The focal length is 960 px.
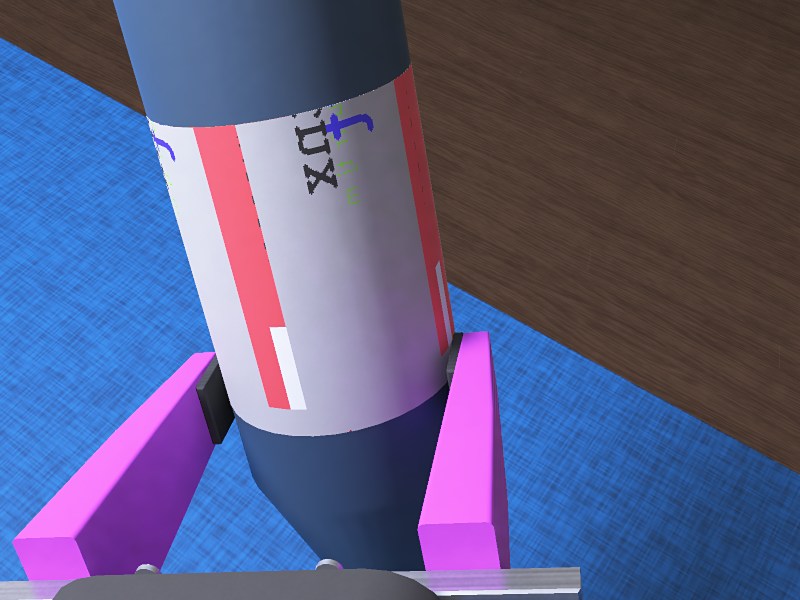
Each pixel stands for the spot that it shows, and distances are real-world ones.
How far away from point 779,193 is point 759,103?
8.85 inches

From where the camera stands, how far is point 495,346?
1.595 ft

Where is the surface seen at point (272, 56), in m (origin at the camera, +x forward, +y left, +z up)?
(0.184, 0.024, 0.047)

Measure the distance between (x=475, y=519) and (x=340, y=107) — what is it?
0.09m

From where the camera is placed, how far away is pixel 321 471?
22.8 centimetres

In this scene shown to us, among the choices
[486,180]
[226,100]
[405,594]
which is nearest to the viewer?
[405,594]

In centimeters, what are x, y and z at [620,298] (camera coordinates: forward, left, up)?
(149.9, -34.3, 0.2)

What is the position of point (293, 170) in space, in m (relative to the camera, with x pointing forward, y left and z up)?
(0.194, 0.022, 0.026)

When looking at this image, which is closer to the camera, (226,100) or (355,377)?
(226,100)

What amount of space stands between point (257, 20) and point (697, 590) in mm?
329

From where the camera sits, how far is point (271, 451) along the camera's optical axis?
23.2 cm

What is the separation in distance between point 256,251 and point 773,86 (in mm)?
1793

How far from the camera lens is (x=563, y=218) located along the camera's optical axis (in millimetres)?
1596

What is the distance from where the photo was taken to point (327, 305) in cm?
20.8

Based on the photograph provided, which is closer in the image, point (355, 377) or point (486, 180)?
point (355, 377)

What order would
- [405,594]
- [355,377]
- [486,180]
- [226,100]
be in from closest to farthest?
1. [405,594]
2. [226,100]
3. [355,377]
4. [486,180]

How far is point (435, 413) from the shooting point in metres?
0.23

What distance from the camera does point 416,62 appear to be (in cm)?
182.8

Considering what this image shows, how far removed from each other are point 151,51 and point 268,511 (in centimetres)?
28.1

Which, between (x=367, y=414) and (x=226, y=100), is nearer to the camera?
(x=226, y=100)

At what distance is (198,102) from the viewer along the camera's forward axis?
0.19 metres

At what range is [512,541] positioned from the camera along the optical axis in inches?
16.72

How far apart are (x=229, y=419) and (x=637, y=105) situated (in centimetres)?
163.2
